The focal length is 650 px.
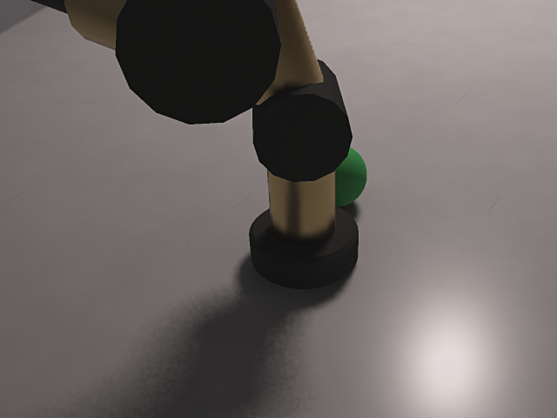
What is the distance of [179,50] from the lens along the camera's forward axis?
30.5cm

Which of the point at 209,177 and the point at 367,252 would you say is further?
the point at 209,177

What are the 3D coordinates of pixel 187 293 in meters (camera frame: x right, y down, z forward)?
(-0.083, 0.077, 0.590)

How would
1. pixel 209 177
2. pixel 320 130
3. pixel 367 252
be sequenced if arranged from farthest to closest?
pixel 209 177 → pixel 367 252 → pixel 320 130

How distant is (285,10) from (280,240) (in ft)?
0.69

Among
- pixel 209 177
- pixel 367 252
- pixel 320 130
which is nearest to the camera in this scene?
pixel 320 130

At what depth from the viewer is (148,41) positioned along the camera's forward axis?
0.30 metres

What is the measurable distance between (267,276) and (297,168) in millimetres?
119

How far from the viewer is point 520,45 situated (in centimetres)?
106.0

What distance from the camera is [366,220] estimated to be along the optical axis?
67.2 cm

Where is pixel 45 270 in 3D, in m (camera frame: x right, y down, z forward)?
(-0.227, 0.060, 0.629)

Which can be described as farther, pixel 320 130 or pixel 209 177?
pixel 209 177

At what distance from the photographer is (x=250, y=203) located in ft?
2.33

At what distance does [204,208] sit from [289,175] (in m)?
0.20

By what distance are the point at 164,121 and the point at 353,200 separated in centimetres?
33.7

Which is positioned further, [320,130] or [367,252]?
[367,252]

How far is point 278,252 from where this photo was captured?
22.73 inches

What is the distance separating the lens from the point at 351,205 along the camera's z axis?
69.6 centimetres

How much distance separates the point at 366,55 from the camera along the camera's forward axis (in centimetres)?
106.1

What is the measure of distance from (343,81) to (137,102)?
30.8 centimetres

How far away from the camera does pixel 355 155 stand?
0.67 metres

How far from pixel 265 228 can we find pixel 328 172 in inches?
4.27

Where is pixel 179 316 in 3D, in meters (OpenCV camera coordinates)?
(-0.086, 0.094, 0.565)
